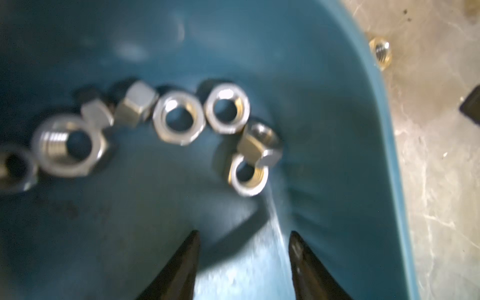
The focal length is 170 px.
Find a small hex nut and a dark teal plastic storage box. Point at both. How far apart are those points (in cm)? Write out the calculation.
Small hex nut: at (260, 145), depth ≈ 8.6 cm
Dark teal plastic storage box: at (94, 232), depth ≈ 8.1 cm
Gap in the image plane ≈ 9.1 cm
Depth gap = 8.6 - 8.1 = 0.5 cm
Total distance = √(gap in the image plane² + depth gap²) = √(9.1² + 0.5²) = 9.1 cm
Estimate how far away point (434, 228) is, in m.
0.18
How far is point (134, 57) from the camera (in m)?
0.06
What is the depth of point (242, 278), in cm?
10.5
